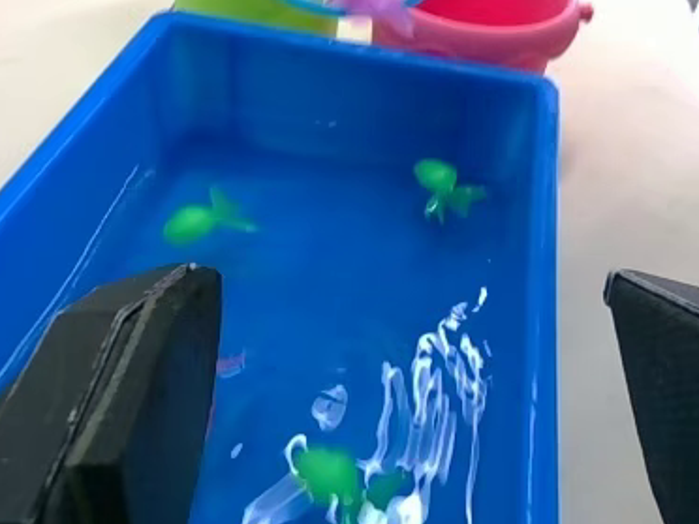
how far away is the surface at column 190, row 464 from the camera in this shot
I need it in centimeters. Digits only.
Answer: 8.3
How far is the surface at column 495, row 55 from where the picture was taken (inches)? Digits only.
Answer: 13.6
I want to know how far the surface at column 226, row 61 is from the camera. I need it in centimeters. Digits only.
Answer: 33.5
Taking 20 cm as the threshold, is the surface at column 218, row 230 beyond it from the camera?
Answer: Yes
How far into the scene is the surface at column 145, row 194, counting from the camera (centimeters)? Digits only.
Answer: 33.7
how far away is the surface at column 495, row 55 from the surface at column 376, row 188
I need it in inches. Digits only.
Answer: 3.3
